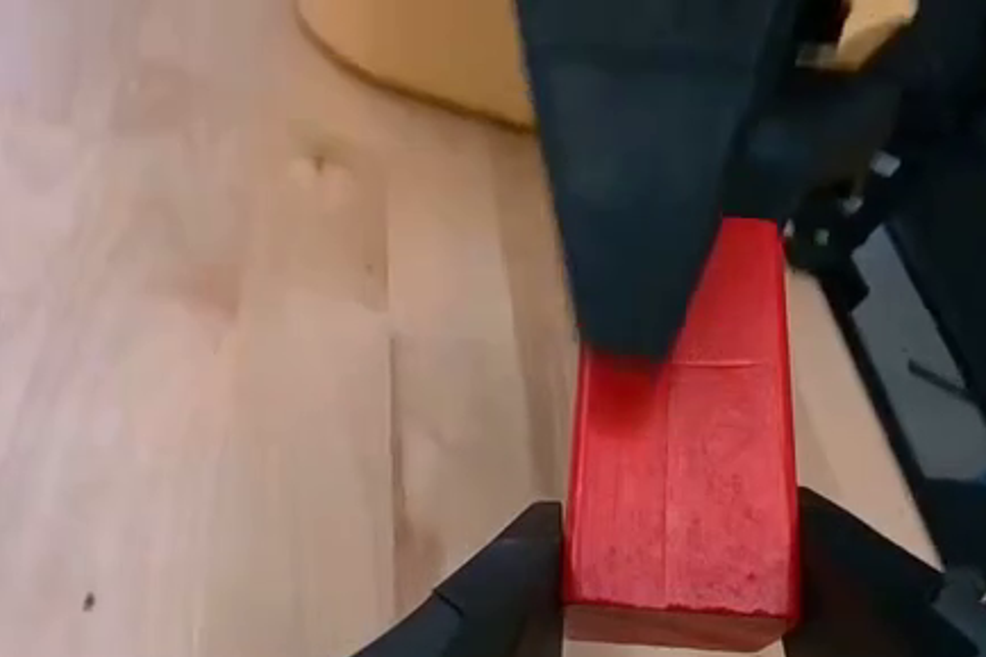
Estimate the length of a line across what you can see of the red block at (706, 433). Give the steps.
Physical span ≈ 2.7 cm
Edge pixels: (573, 433), (791, 433)
Span in pixels = 791 - 573 = 218 px
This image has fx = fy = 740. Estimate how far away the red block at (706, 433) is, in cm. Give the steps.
Depth = focal length × physical span / span in pixels = 740 × 2.7 / 218 = 9.2 cm
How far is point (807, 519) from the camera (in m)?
0.094
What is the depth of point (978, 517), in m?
0.716
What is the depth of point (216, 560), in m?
0.183
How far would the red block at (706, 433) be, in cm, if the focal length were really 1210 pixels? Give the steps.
Depth = focal length × physical span / span in pixels = 1210 × 2.7 / 218 = 15.0 cm
